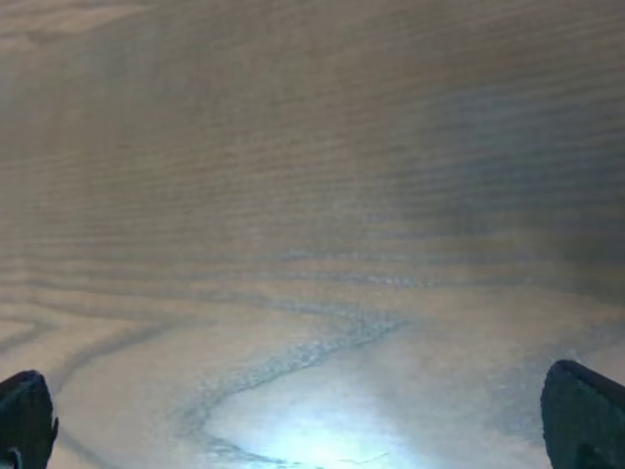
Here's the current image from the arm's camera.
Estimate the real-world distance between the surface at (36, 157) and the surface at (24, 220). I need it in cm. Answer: 3.9cm
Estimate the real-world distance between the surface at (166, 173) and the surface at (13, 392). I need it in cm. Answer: 18.8cm
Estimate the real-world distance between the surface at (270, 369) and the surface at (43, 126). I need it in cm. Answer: 20.9cm
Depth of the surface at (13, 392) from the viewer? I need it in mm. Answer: 83mm
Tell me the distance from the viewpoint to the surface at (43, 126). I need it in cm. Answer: 30.1cm
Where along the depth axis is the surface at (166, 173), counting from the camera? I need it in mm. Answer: 259mm
